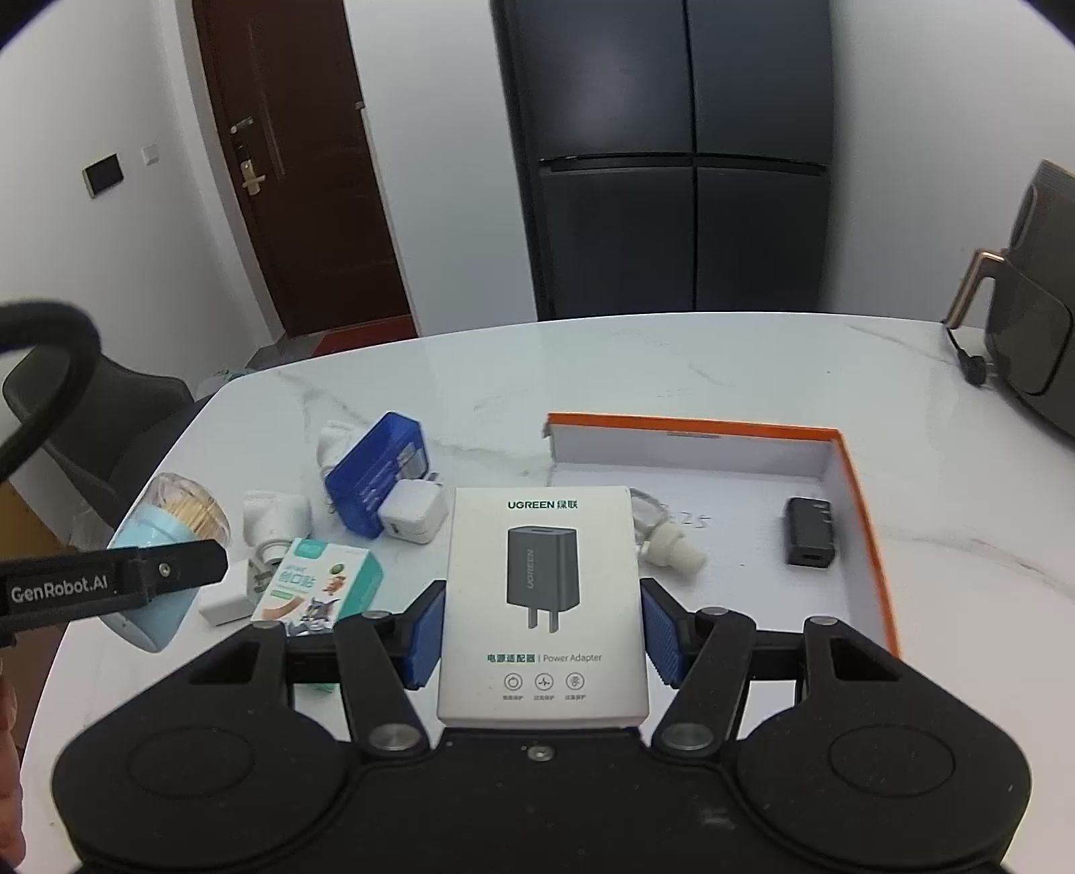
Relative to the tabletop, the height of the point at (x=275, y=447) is 0 centimetres.
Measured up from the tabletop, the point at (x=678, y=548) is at 3 centimetres.
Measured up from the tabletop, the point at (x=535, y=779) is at 22 centimetres.
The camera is 28 centimetres above the tabletop.
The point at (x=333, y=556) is 3 centimetres above the tabletop.
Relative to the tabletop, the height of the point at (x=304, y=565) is 3 centimetres.
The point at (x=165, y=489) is 18 centimetres above the tabletop.
